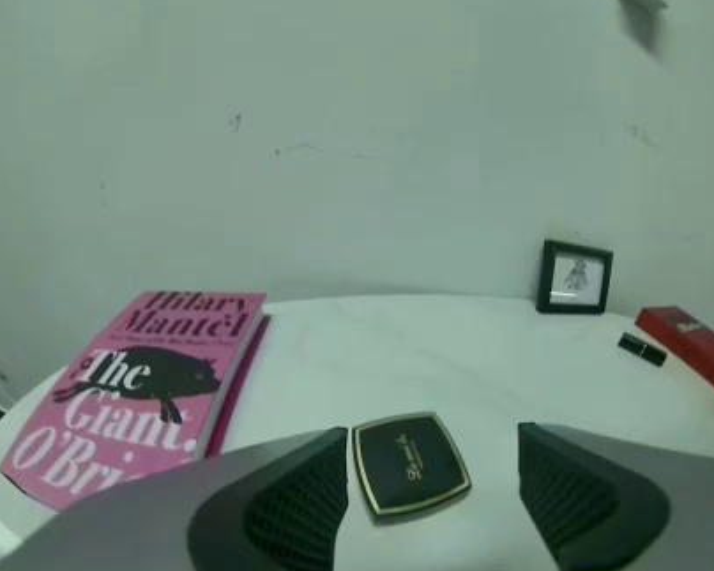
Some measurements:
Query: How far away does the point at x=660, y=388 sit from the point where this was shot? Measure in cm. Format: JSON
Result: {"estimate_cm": 18.1}
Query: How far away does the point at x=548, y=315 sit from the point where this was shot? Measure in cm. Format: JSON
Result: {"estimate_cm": 33.8}
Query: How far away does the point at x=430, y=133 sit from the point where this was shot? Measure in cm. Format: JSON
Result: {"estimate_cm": 29.9}
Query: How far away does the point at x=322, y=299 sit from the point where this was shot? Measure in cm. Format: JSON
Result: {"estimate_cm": 36.8}
